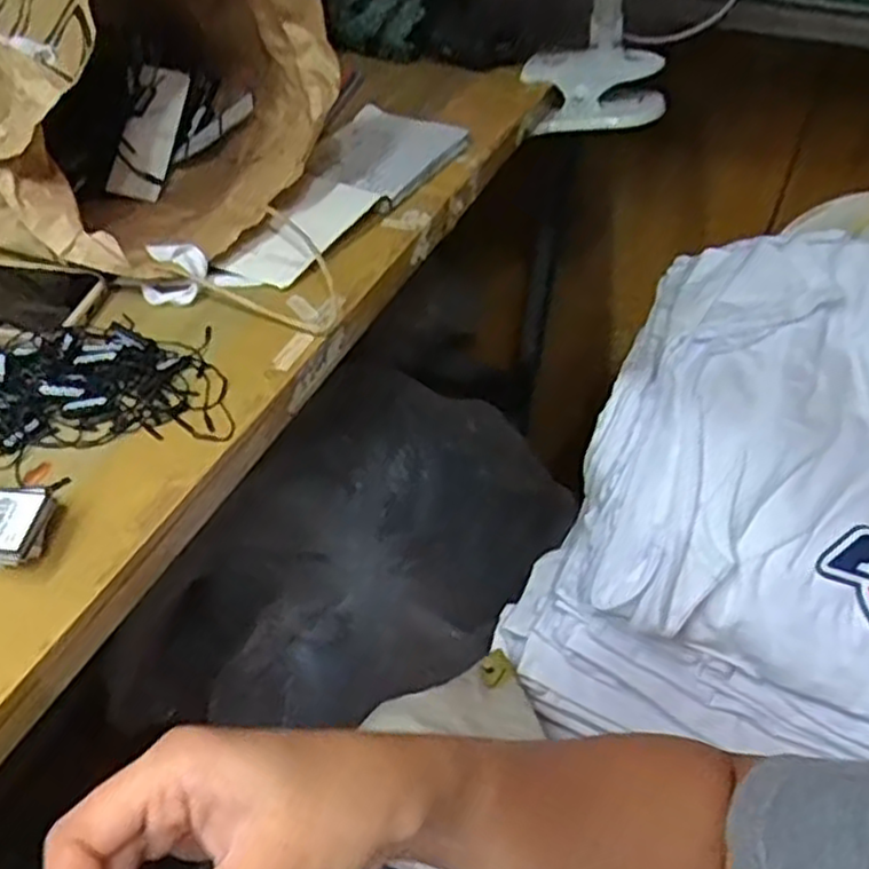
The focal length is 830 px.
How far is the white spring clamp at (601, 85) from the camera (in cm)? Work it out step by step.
Edges: (519, 76), (664, 66)
Real size ≈ 14.0 cm
Apparent size = √((664 - 519)² + (76 - 66)²) = 145 px
Distance = focal length × real size / apparent size = 830 × 14.0 / 145 = 80.1 cm
